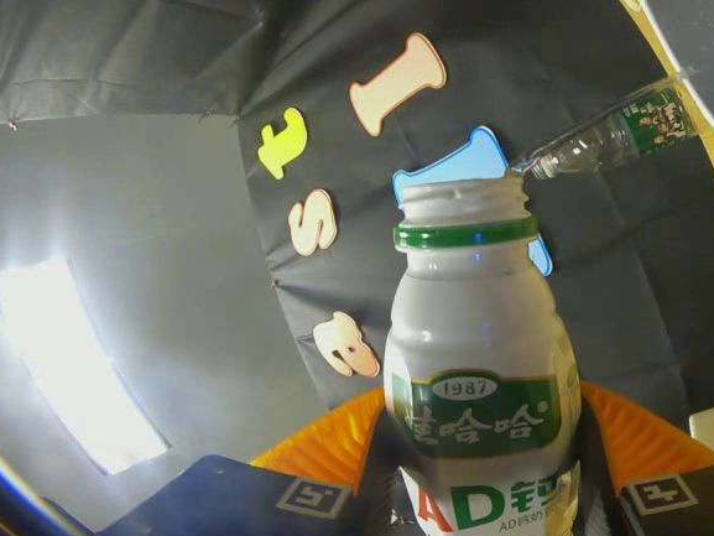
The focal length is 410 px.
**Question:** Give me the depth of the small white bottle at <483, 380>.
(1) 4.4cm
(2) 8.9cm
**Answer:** (2) 8.9cm

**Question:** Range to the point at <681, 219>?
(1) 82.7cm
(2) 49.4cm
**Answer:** (2) 49.4cm

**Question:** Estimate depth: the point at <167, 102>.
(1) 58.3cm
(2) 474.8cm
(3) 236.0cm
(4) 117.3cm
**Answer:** (4) 117.3cm

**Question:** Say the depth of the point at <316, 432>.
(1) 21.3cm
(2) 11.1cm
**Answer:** (2) 11.1cm

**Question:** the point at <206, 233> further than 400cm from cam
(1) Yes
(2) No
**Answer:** (2) No

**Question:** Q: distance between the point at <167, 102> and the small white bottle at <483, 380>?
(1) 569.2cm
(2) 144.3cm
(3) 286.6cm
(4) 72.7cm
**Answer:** (2) 144.3cm

